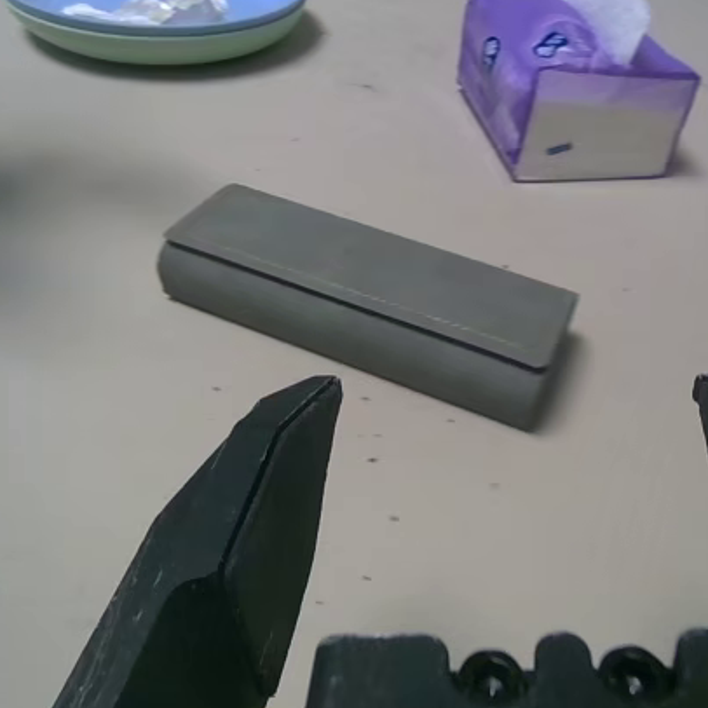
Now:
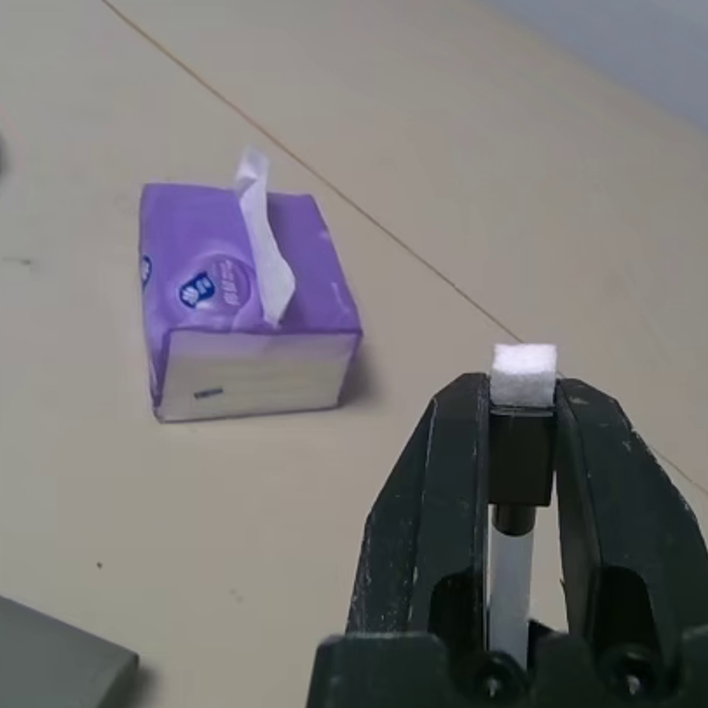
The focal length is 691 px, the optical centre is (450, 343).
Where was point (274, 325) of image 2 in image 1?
[626, 65]
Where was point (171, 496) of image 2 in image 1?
[544, 228]
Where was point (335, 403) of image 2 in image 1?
[662, 171]
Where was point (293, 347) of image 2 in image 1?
[638, 95]
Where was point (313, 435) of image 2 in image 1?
[649, 195]
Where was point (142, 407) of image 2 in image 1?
[496, 173]
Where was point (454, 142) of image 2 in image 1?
[693, 4]
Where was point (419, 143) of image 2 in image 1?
[661, 6]
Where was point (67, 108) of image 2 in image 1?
out of view
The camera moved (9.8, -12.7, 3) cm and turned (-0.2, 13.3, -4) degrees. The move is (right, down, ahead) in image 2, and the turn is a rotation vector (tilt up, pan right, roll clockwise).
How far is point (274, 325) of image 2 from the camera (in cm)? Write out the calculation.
Match in image 1: (626, 65)
Lens distortion: small
Corrected for the turn = (626, 65) rotated by (0.2, -13.3, 4) degrees = (480, 79)
Shift in y = 79 − 325 = -246 px
Pixels from centre = 79 − 343 = -264 px
Depth = (focal length × move down − pixels from centre × move ahead) / shift = (691 × (-12.7) − (-264) × 3) / (-246) = (-8775.7 − (-792)) / (-246) = -7983.7 / (-246) = 32.5 cm
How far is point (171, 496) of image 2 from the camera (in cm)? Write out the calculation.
Match in image 1: (544, 228)
Lens distortion: small
Corrected for the turn = (544, 228) rotated by (0.2, -13.3, 4) degrees = (391, 227)
Shift in y = 227 − 496 = -269 px
Pixels from centre = 227 − 343 = -116 px
Depth = (focal length × move down − pixels from centre × move ahead) / shift = (691 × (-12.7) − (-116) × 3) / (-269) = (-8775.7 − (-348)) / (-269) = -8427.7 / (-269) = 31.3 cm
